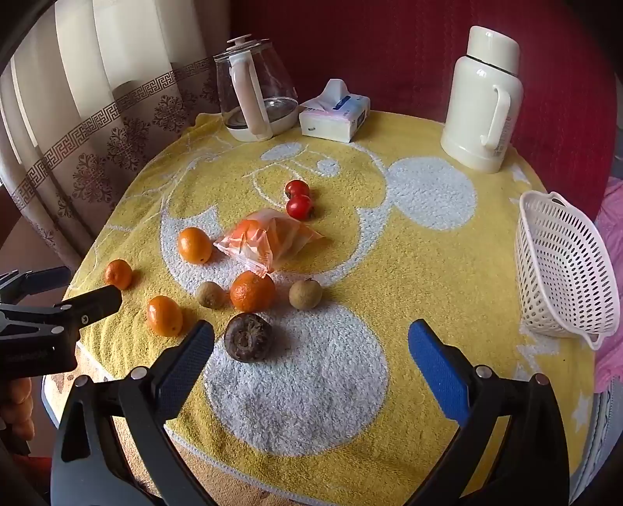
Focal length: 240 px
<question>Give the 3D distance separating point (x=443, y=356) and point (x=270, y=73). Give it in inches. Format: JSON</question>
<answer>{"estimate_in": 18.3}</answer>
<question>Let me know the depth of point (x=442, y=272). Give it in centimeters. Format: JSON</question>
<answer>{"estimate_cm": 21.3}</answer>
